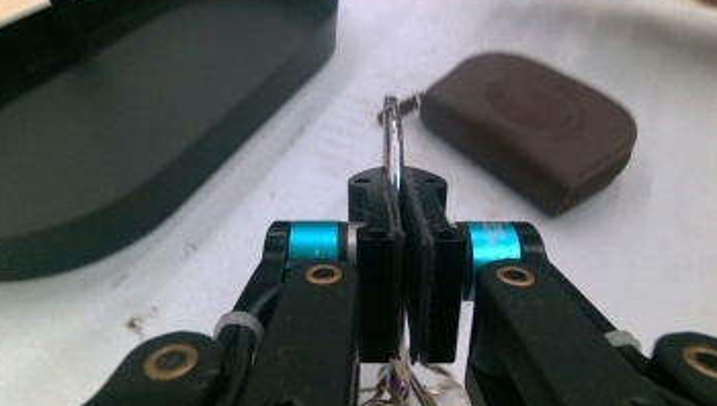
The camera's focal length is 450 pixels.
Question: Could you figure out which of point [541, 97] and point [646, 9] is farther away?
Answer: point [646, 9]

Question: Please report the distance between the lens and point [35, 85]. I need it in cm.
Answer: 26.5 centimetres

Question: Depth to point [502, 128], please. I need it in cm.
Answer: 23.5 centimetres

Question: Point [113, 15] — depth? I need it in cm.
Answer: 30.9 centimetres

